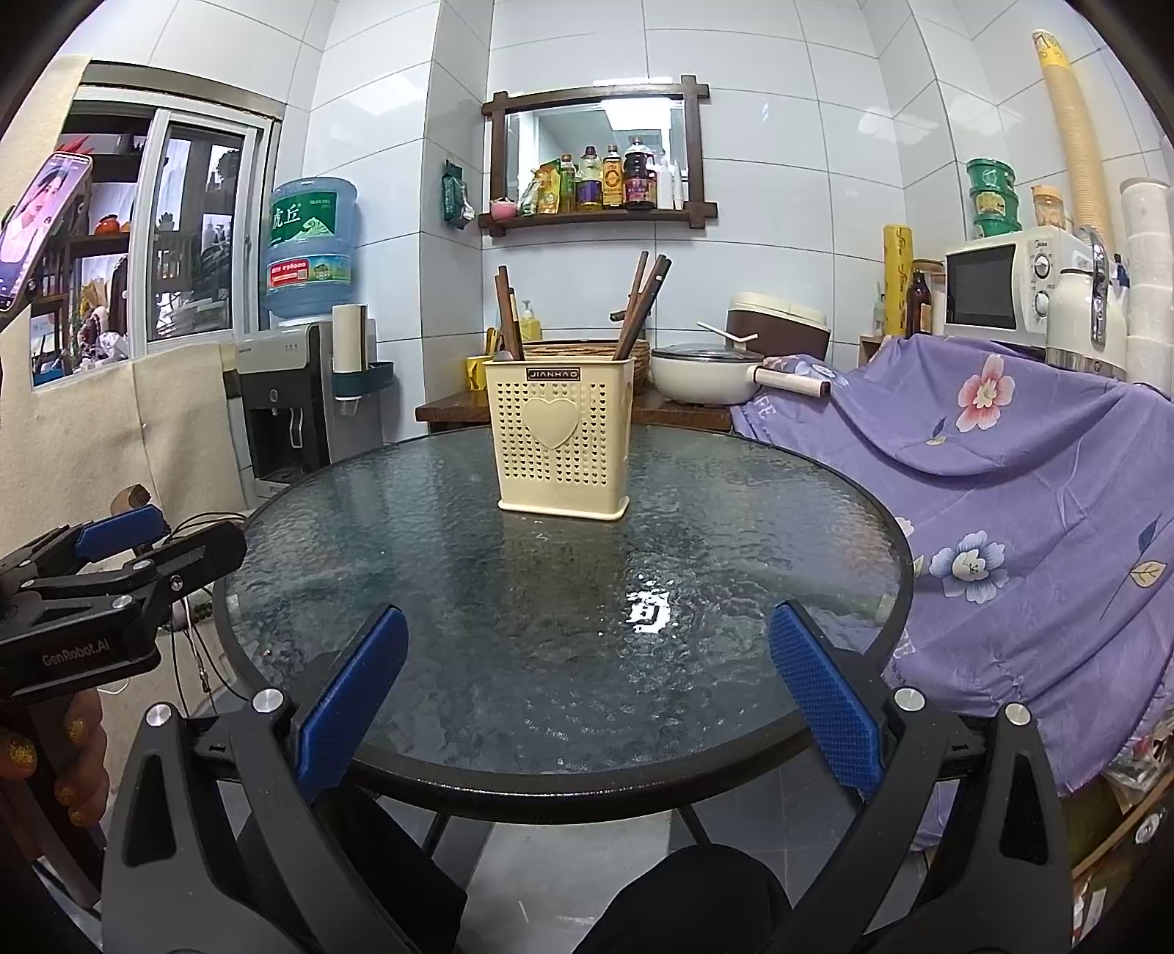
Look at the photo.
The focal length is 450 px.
Query: Tell me the distance from the viewpoint to the cream perforated utensil holder. (Unit: cm)
Result: 42.1
Query: Could you tell me the width of the cream perforated utensil holder, in cm?
Result: 13.5
